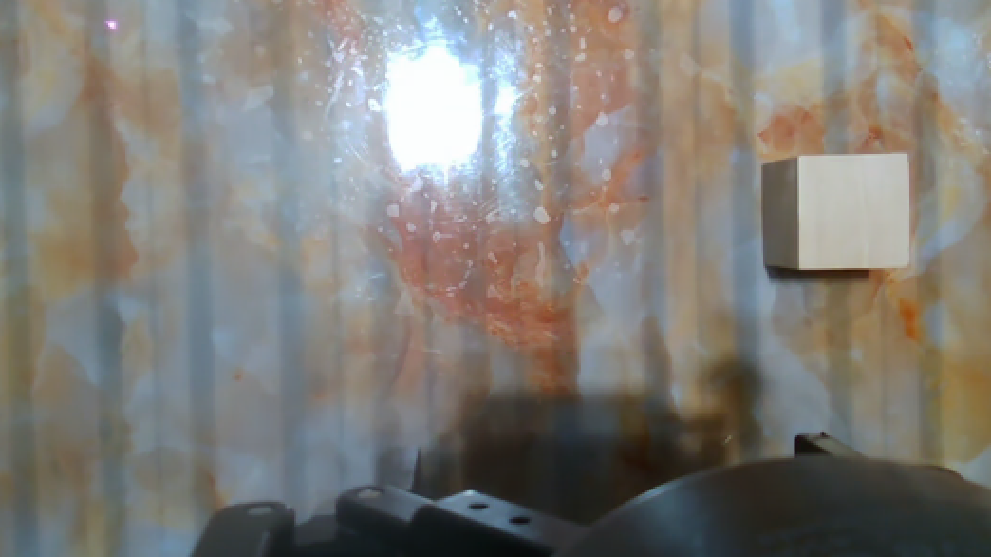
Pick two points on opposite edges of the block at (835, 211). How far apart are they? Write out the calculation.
True size ≈ 4.9 cm
Edge pixels: (835, 156), (835, 268)
Size in pixels = 268 - 156 = 112 px
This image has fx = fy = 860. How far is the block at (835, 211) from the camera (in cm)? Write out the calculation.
Depth = focal length * true size / size in pixels = 860 * 4.9 / 112 = 37.6 cm
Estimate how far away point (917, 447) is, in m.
0.430
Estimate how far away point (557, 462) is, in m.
0.430
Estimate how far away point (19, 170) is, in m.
0.427
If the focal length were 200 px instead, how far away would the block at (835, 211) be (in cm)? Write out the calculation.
Depth = focal length * true size / size in pixels = 200 * 4.9 / 112 = 8.8 cm
